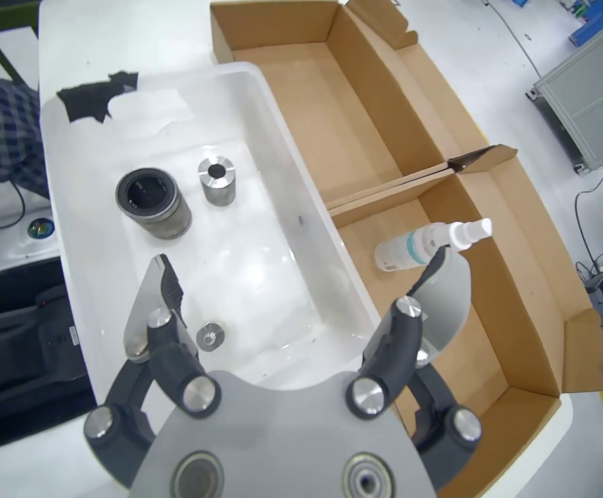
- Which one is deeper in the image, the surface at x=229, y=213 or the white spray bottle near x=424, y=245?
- the surface at x=229, y=213
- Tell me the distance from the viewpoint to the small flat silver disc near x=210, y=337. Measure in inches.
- Its depth is about 7.8 in.
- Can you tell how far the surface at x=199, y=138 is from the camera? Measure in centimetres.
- Maybe 28.1 cm.
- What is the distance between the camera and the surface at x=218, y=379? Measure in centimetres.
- I'd say 6.0 cm.
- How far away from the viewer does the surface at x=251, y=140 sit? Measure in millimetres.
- It's 290 mm away.
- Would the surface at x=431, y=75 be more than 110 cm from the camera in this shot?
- no
